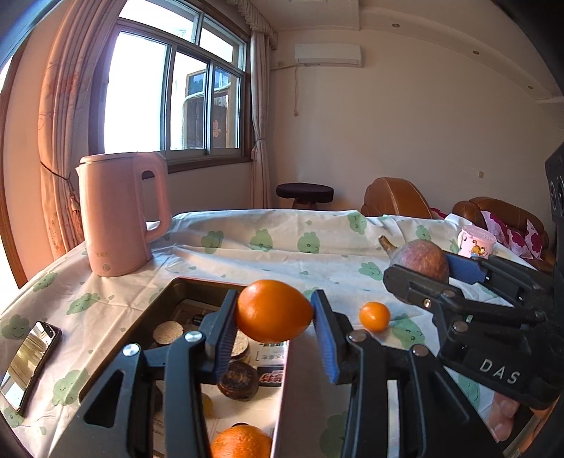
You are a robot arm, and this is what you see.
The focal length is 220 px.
in the picture how much farther away the point at column 347, row 134 is than the point at column 176, row 220
Answer:
173 cm
How far away does the point at column 349, row 148 sit from the point where this was shot?
Answer:
222 cm
What distance is the point at column 270, row 265 from the camera at?
Answer:
36 cm
